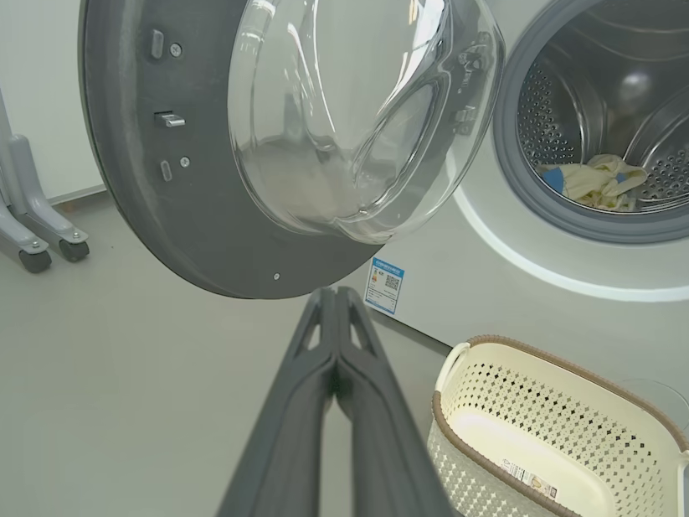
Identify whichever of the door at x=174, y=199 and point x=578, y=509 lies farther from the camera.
Point x=578, y=509
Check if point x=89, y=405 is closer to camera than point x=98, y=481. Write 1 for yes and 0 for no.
0
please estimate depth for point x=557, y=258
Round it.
59 centimetres
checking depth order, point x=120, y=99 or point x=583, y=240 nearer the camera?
Point x=120, y=99
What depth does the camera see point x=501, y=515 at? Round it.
45 centimetres
